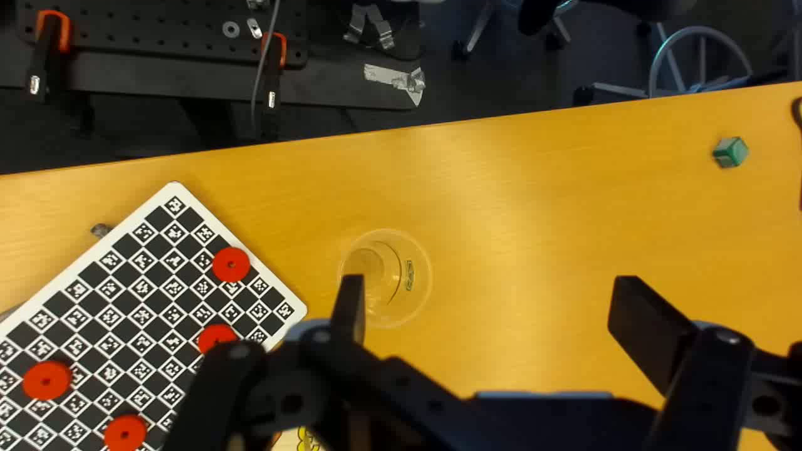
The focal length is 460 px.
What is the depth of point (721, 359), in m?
0.10
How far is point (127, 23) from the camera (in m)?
0.52
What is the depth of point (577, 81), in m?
1.65
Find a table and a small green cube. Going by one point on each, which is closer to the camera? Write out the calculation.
Table: at (485, 297), depth ≈ 58.9 cm
Small green cube: at (730, 153), depth ≈ 67.4 cm
Compare the depths: 58.9 < 67.4
Answer: table
